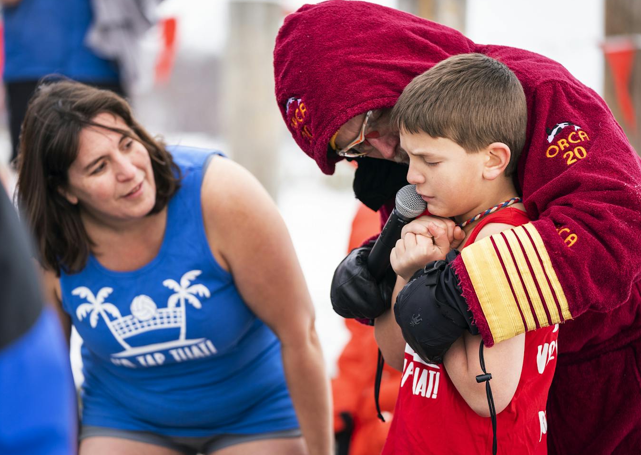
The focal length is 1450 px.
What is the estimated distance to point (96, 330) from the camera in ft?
13.9

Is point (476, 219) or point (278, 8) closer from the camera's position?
point (476, 219)

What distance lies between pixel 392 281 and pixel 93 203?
4.09 ft

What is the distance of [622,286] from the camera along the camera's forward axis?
2410 mm

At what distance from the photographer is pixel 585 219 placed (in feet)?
7.80

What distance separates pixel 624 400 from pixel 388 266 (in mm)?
597

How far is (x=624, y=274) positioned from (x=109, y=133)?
2073 mm

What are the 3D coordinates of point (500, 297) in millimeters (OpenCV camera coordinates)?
(303, 118, 2434)

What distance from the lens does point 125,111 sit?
4264 mm

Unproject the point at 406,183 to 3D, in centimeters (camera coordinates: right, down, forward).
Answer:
(20, -10, 338)

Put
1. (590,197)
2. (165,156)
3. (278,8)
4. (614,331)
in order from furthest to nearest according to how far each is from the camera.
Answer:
(278,8), (165,156), (614,331), (590,197)

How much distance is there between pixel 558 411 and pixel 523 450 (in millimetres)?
296

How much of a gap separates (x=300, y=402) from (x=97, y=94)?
1098 millimetres

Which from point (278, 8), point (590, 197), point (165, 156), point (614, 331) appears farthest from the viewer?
point (278, 8)

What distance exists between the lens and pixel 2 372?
158cm

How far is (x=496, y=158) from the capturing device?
2684 mm

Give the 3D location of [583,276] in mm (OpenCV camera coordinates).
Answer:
(430, 80, 2367)

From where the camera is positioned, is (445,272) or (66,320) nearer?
(445,272)

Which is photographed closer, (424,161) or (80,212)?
(424,161)

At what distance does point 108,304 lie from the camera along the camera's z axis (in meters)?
4.22

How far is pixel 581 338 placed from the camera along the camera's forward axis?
289 centimetres

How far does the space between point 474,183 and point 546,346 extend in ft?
1.10

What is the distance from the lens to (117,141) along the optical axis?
4108mm
